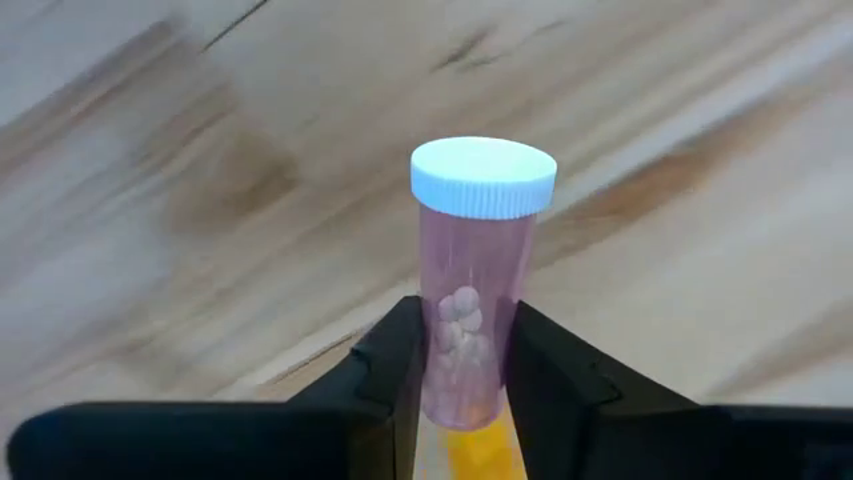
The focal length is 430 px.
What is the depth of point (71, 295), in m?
0.109
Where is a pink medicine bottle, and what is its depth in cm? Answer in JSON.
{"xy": [481, 178], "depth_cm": 7.6}
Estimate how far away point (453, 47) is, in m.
0.099
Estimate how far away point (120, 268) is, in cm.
10.8
